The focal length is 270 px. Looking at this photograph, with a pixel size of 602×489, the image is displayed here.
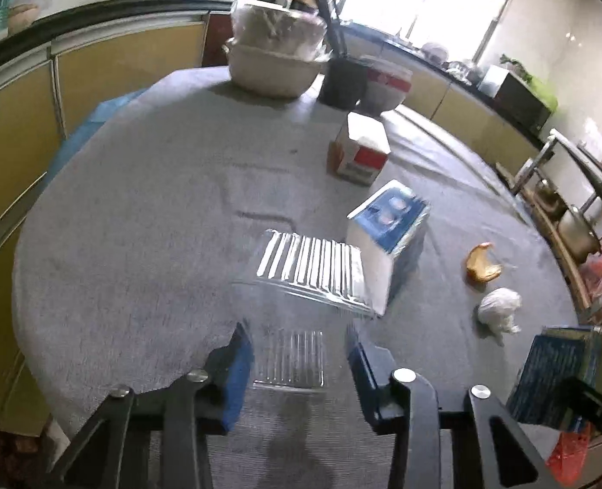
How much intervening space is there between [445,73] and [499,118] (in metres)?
0.43

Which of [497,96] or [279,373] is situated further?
[497,96]

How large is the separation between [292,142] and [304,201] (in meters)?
0.11

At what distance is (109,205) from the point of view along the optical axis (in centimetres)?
17.4

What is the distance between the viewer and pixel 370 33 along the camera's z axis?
1.10m

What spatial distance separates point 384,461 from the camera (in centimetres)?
11.6

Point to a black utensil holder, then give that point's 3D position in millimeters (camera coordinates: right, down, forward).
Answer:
(344, 82), at (78, -292, 410)

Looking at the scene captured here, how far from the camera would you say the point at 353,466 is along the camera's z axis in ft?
0.37

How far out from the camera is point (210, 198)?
0.21 meters

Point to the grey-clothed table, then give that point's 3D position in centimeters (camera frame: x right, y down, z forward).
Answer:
(147, 221), at (-11.6, -1.9, 17.8)

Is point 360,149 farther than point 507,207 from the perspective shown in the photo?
No

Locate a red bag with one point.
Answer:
(565,458)

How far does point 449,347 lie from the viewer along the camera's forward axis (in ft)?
0.60

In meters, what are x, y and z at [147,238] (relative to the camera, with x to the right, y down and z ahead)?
(-0.110, -0.005, 0.169)

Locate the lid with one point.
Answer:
[310, 268]

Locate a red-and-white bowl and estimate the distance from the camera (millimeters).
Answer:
(384, 86), 426 millimeters

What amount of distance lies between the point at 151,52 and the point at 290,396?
2.029 feet

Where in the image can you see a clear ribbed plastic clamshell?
(291, 360)

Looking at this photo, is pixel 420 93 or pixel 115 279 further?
pixel 420 93

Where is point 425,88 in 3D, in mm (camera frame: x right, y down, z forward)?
(700, -890, 1193)

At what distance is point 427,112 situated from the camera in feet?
4.20

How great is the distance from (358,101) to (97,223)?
20.35 inches

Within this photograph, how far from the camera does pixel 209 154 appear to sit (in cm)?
24.8
